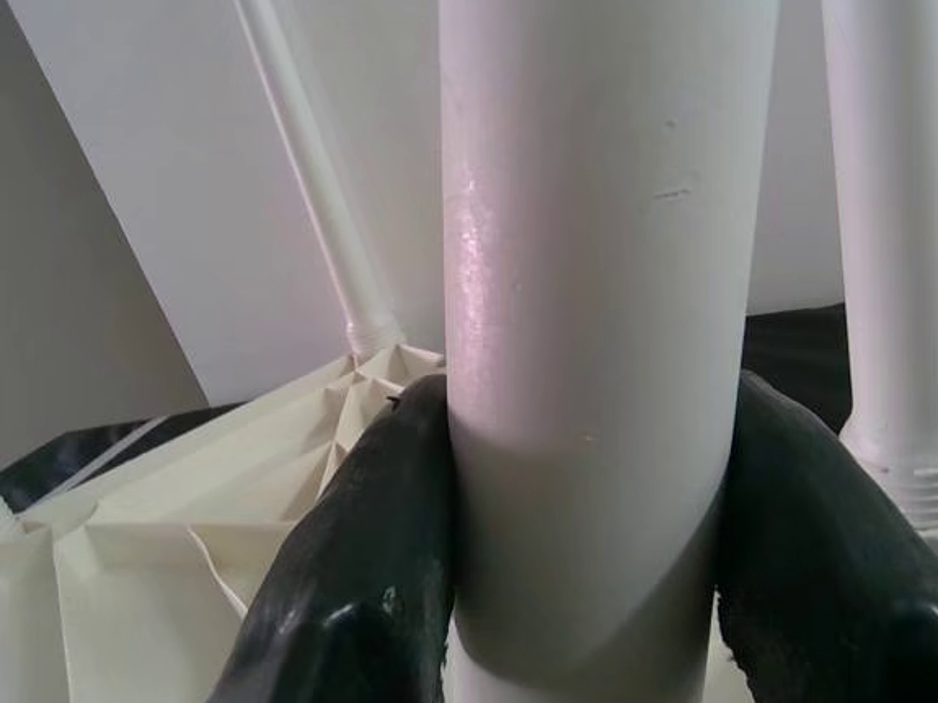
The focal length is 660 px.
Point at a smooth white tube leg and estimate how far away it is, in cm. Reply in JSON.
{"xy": [607, 79], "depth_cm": 6.0}
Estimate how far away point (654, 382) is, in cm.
6.6
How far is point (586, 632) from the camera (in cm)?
7.1
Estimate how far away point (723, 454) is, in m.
0.072
